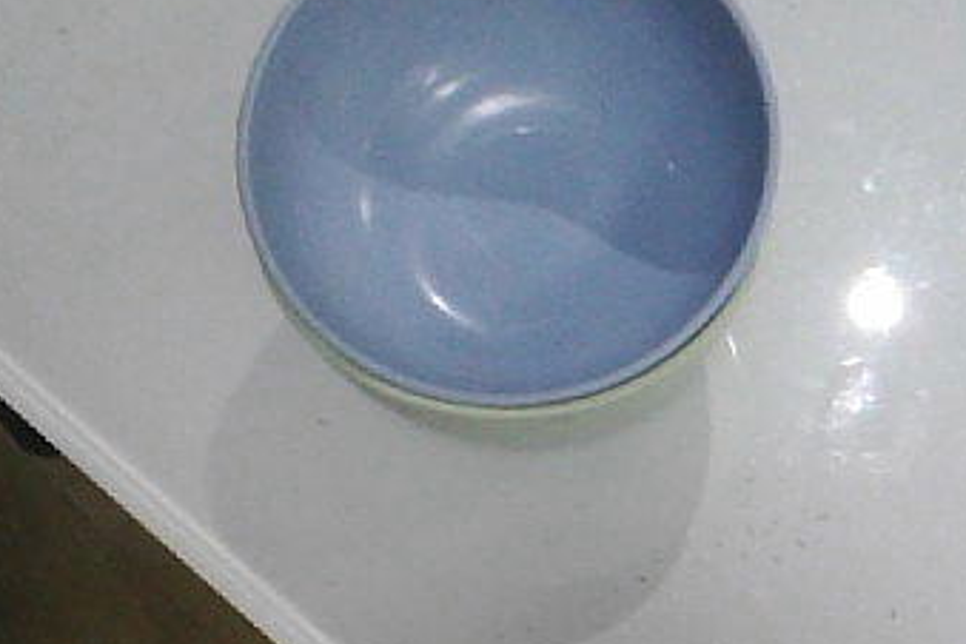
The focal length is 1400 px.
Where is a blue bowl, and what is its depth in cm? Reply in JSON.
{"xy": [508, 112], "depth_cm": 40.6}
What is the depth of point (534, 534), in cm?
39.0
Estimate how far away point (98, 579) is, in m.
1.141
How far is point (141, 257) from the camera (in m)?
0.423
